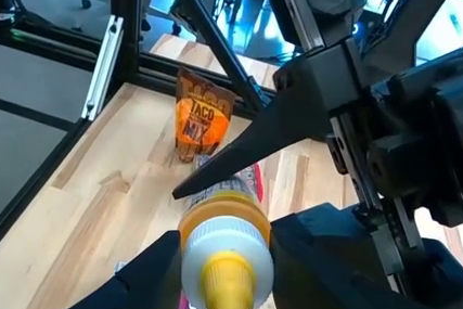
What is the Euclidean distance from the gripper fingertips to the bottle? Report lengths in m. The Euclidean distance from the gripper fingertips to the bottle is 0.010 m.
